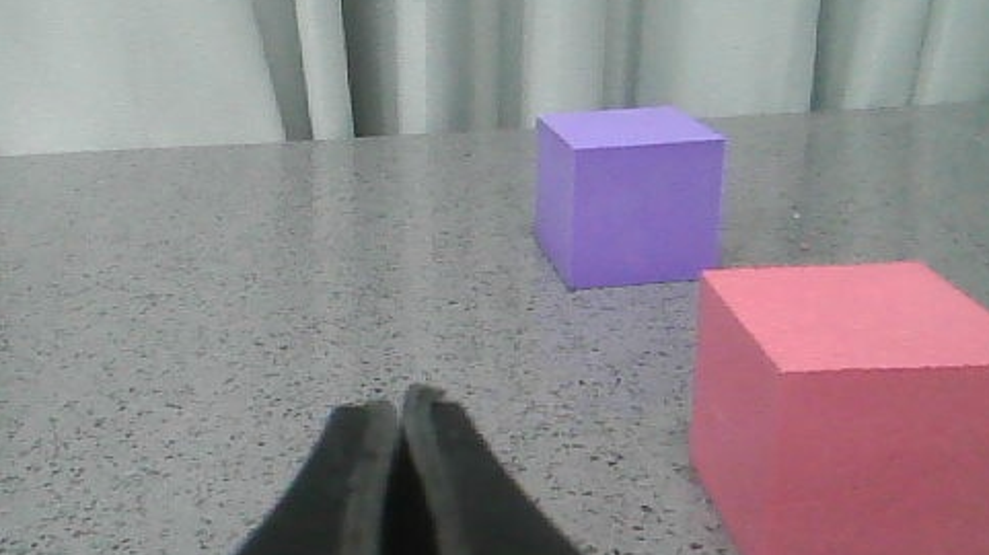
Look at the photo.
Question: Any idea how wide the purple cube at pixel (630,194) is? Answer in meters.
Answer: 0.080 meters.

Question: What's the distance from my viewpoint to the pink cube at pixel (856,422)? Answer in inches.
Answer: 8.8 inches.

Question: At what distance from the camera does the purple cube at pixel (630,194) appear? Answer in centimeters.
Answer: 39.9 centimeters.

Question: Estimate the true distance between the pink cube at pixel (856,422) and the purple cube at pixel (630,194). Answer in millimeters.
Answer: 185 millimeters.

